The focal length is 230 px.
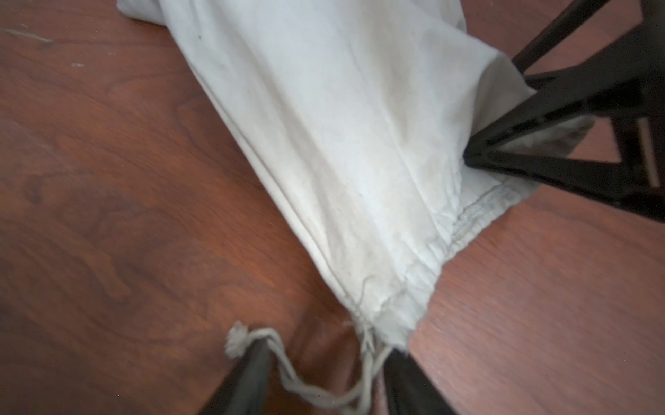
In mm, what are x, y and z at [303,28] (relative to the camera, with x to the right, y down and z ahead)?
(-10, -76, 102)

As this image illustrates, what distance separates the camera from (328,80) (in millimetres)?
100

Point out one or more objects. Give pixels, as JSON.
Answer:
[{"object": "cord", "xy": [287, 373]}]

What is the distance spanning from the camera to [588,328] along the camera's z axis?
0.116 meters

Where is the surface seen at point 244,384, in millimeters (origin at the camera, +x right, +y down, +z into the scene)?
(-24, 46, 67)

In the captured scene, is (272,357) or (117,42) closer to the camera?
(272,357)

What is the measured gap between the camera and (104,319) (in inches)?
3.88

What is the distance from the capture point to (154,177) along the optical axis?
12.1 cm

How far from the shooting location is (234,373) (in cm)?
7.4

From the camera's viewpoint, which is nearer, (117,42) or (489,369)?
(489,369)

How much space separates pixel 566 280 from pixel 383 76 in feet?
0.449

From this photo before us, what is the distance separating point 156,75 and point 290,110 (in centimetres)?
10.7

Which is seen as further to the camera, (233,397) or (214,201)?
(214,201)

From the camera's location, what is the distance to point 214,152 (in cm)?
12.8

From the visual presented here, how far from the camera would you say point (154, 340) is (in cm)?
9.7

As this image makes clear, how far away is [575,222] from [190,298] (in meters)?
0.209

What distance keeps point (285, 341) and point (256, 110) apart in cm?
9.4

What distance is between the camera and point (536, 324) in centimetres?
11.4
